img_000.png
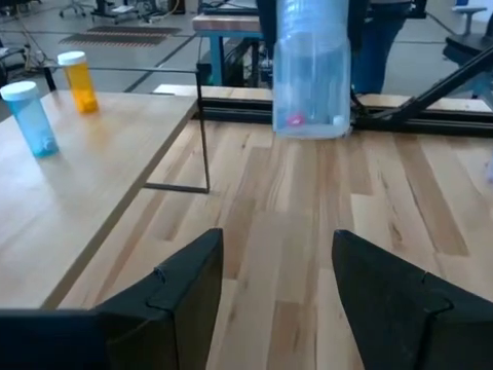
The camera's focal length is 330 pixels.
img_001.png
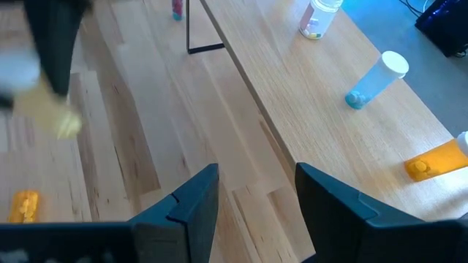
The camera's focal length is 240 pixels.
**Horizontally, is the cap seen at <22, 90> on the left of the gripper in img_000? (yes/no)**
yes

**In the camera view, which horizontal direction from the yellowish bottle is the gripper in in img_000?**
right

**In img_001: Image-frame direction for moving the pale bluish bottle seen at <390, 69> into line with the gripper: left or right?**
left

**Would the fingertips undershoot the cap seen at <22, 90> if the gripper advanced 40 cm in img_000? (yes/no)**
no

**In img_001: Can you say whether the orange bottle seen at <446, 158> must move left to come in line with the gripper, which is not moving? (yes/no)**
yes

